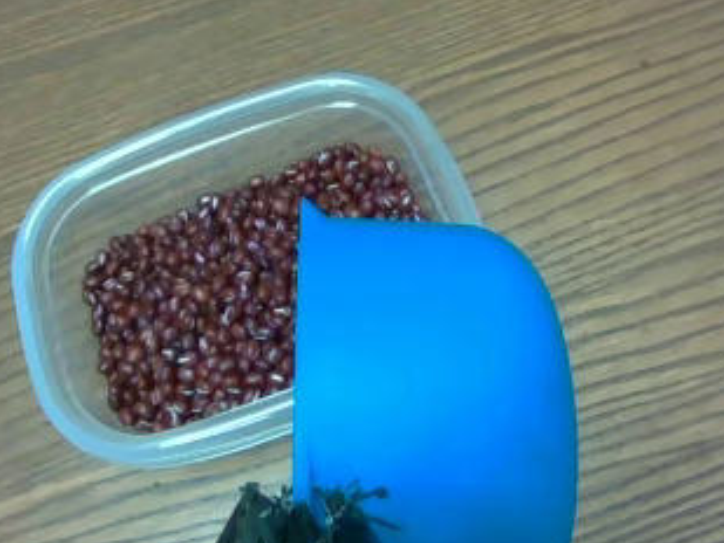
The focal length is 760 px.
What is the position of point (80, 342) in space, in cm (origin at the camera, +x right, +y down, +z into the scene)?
(-10.3, 2.6, 27.2)

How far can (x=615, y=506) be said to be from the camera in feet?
0.94

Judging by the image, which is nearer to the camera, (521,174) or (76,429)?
(76,429)

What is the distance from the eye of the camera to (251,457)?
0.30 metres

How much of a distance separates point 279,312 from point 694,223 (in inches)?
6.99

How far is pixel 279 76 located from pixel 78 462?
0.643 feet

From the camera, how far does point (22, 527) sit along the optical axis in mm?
300

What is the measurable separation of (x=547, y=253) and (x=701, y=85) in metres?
0.11

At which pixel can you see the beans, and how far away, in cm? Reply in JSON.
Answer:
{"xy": [209, 300], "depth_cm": 27.8}

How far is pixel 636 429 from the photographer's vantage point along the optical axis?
0.30 metres

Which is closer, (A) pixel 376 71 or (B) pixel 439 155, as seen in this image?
(B) pixel 439 155

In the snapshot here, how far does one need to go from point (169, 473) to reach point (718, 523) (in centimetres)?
20.7

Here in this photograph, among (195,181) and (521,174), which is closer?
(195,181)

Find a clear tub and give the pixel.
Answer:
[57, 349]

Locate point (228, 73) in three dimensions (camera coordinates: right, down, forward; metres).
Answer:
(-0.065, -0.096, 0.363)

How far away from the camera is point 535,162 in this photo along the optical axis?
33.6 centimetres

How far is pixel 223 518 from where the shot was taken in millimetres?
296

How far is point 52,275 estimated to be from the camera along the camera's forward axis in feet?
0.87

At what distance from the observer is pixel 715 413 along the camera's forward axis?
29.6 cm

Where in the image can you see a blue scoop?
(432,427)
